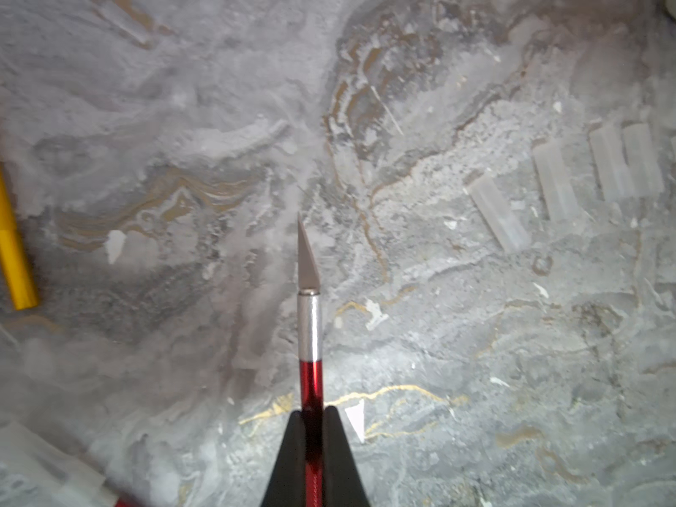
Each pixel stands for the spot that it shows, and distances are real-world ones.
distance from the point at (596, 331) to the point at (170, 35) - 0.268 meters
measured depth of the point at (596, 331) - 0.183 meters
the point at (79, 453) depth - 0.104 meters
the point at (104, 227) depth (from camera) - 0.107 meters
distance camera to the point at (252, 325) - 0.124 meters
